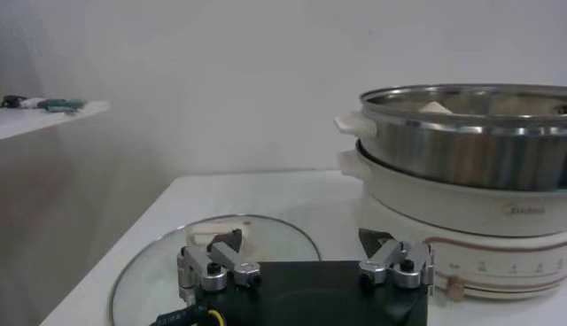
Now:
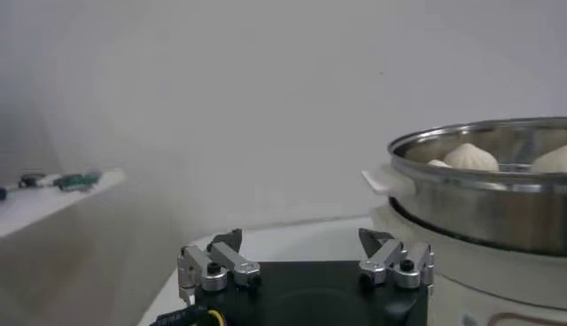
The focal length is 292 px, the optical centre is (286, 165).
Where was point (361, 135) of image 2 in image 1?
[343, 91]
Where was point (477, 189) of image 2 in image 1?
[425, 129]
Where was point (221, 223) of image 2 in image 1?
[201, 165]
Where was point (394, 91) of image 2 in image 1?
[379, 51]
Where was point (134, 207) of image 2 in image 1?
[117, 142]
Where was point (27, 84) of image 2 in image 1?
[4, 0]
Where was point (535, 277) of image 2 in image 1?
[460, 207]
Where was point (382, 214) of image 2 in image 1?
[348, 158]
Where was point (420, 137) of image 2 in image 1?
[390, 93]
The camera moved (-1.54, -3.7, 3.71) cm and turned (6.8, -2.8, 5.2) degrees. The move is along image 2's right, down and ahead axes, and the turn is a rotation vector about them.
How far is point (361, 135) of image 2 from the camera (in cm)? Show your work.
Match in image 1: (343, 91)
Lens distortion: small
Corrected for the turn = (343, 91) rotated by (-6.8, 2.8, -5.2) degrees = (351, 121)
Disparity in y = 121 - 135 = -14 px
Pixels from centre = 121 - 165 = -44 px
Depth = (focal length · move down - pixels from centre · move ahead) / disparity = (292 · (-3.7) - (-44) · 3.71) / (-14) = (-1080.4 - (-163.24)) / (-14) = -917.16 / (-14) = 65.5 cm
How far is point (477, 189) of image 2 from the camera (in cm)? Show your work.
Match in image 1: (425, 129)
Lens distortion: small
Corrected for the turn = (425, 129) rotated by (-6.8, 2.8, -5.2) degrees = (439, 150)
Disparity in y = 150 - 189 = -39 px
Pixels from centre = 150 - 165 = -15 px
Depth = (focal length · move down - pixels from centre · move ahead) / disparity = (292 · (-3.7) - (-15) · 3.71) / (-39) = (-1080.4 - (-55.65)) / (-39) = -1024.75 / (-39) = 26.3 cm
